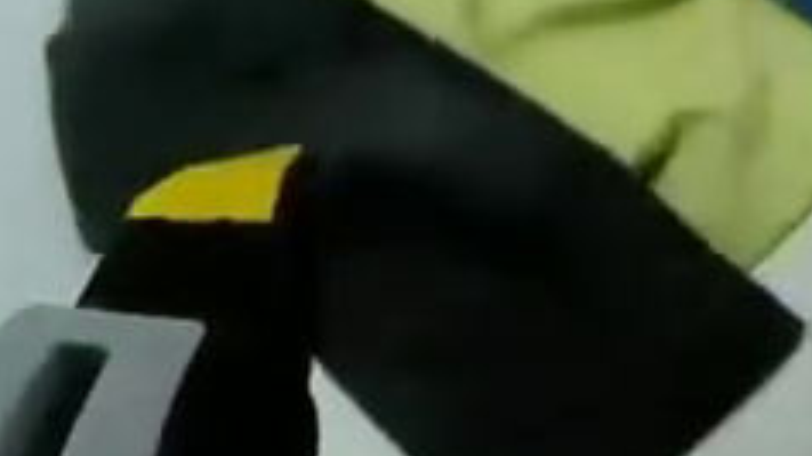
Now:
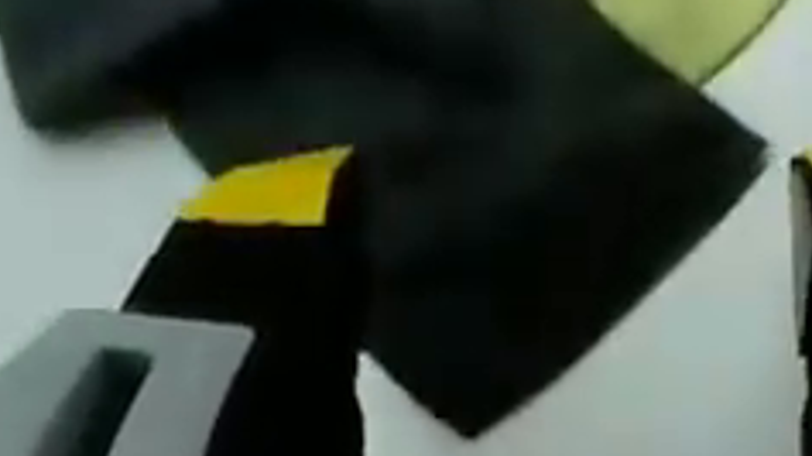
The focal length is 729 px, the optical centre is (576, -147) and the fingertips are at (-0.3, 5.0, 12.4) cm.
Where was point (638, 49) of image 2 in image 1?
[693, 234]
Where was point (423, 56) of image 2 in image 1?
[495, 240]
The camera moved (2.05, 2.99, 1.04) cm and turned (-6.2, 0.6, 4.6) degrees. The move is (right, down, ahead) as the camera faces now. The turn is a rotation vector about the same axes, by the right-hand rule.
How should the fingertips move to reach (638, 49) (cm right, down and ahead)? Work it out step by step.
Match in image 1: (693, 234)
Lens distortion: too large to triangulate
Depth ~ 15.6 cm
Right of the camera = (x - centre x) * depth / focal length = (638 - 576) * 15.6 / 729 = 1.3 cm
Down from the camera = (y - centre y) * depth / focal length = (49 - (-147)) * 15.6 / 729 = 4.2 cm
Offset = (right, down, depth) - fingertips = (1.3, 4.2, 15.6) - (-0.3, 5.0, 12.4) = (1.6, -0.8, 3.2) cm
Between the fingers? no
